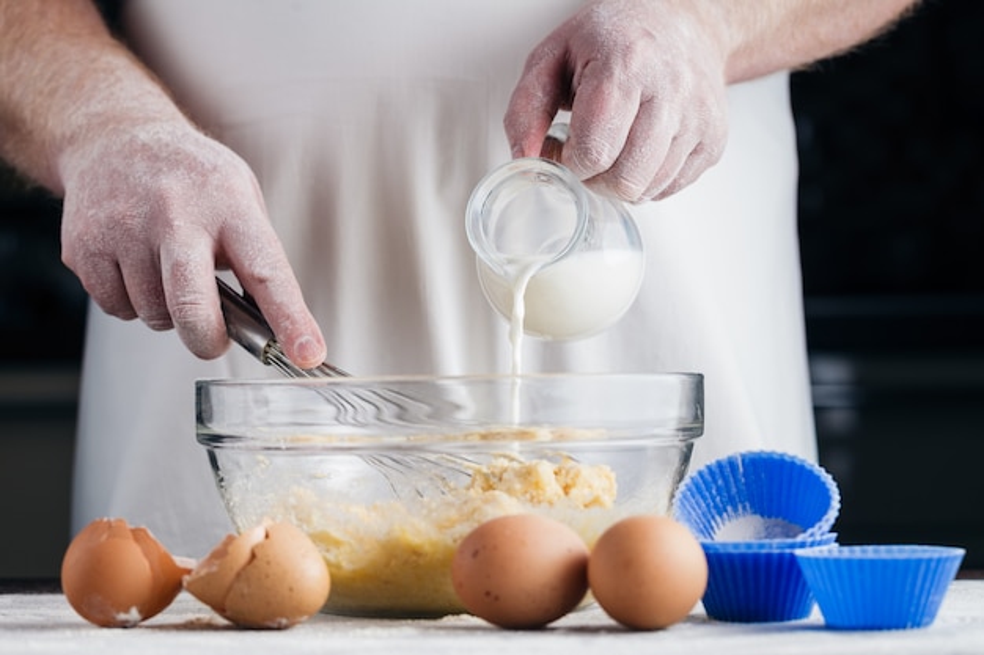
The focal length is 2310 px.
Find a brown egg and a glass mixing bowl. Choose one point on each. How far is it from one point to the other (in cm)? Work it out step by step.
Brown egg: at (263, 577), depth ≈ 89.5 cm
Glass mixing bowl: at (442, 464), depth ≈ 98.0 cm
Offset across the image ≈ 7.8 cm
Depth offset = 98.0 − 89.5 = 8.5 cm
Distance = √(offset across the image² + depth offset²) = √(7.8² + 8.5²) = 11.5 cm
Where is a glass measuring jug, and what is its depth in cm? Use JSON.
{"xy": [554, 247], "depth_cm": 108.8}
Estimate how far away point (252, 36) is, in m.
1.30
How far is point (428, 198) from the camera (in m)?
1.29
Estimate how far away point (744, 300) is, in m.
1.36
